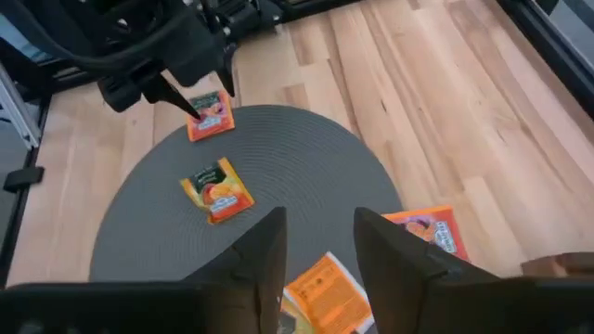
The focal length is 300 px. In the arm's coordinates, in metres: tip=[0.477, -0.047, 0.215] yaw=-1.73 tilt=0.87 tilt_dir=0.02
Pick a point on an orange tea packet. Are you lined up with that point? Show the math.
Orange tea packet: pixel (215, 189)
Where the gripper would land if it went straight down: (348, 288)
Gap right in the image ≈ -0.150 m
Gap up in the image ≈ 0.114 m
Image right, in the arm's axes = (cos(yaw), sin(yaw)) = (cos(-1.73), sin(-1.73)) = (-0.159, -0.987)
Image up, in the arm's axes = (-sin(yaw), cos(yaw)) = (0.987, -0.159)
Move = gap right × image right + gap up × image up = -0.150 × (-0.159, -0.987) + 0.114 × (0.987, -0.159) = (0.136, 0.130) m
Target = tip + move = (0.477, -0.047) + (0.136, 0.130) = (0.613, 0.083) m
Length of the move = √(0.136² + 0.130²) = 0.188 m
Lined up (within 0.02 m)? 0.188 ≥ 0.02, so no
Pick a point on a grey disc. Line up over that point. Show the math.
Grey disc: pixel (310, 171)
Where the gripper would land if it went straight down: (348, 288)
Gap right in the image ≈ -0.035 m
Gap up in the image ≈ 0.132 m
Image right, in the arm's axes = (cos(yaw), sin(yaw)) = (cos(-1.73), sin(-1.73)) = (-0.159, -0.987)
Image up, in the arm's axes = (-sin(yaw), cos(yaw)) = (0.987, -0.159)
Move = gap right × image right + gap up × image up = -0.035 × (-0.159, -0.987) + 0.132 × (0.987, -0.159) = (0.136, 0.014) m
Target = tip + move = (0.477, -0.047) + (0.136, 0.014) = (0.613, -0.033) m
Length of the move = √(0.136² + 0.014²) = 0.137 m
Lined up before moving (within 0.02 m)? 0.137 ≥ 0.02, so no
